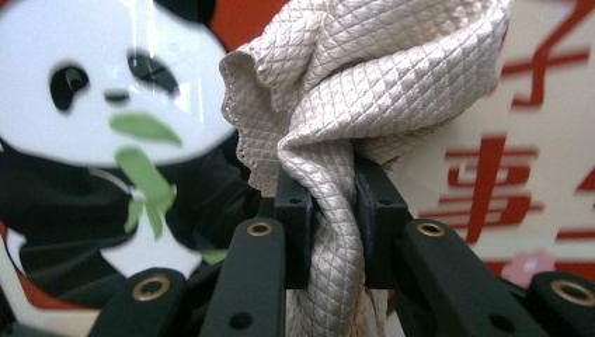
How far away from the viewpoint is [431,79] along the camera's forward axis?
73mm

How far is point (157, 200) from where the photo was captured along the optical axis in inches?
4.98

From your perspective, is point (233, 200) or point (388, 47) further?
point (233, 200)

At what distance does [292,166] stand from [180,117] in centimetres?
5.6

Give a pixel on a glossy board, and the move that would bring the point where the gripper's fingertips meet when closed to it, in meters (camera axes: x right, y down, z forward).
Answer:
(91,106), offset (-0.086, -0.030, 0.002)

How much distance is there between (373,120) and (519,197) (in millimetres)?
83

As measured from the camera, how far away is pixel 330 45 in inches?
3.03

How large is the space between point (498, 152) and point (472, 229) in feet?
0.112

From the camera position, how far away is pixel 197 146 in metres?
0.118

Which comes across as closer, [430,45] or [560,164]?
[430,45]

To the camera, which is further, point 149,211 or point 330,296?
point 149,211

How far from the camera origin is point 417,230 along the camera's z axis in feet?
0.230

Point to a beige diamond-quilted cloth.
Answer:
(365, 90)

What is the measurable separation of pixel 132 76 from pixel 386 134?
0.299ft

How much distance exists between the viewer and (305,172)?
0.083 m

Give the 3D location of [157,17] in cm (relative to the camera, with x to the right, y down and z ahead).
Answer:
(-4.7, -5.1, 10.3)

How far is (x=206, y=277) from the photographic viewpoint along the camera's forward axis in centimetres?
6.7

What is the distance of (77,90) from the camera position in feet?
0.369

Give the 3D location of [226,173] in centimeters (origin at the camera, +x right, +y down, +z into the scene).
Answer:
(-2.6, 0.2, 11.5)
